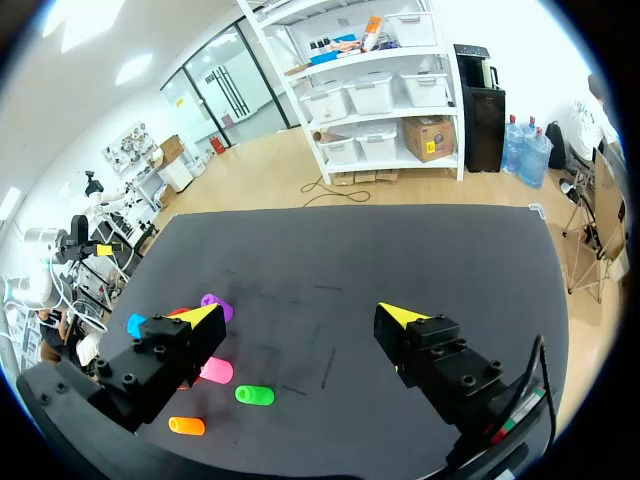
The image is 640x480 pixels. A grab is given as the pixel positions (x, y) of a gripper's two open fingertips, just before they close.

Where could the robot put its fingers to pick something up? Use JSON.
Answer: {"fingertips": [[257, 379], [257, 411]]}

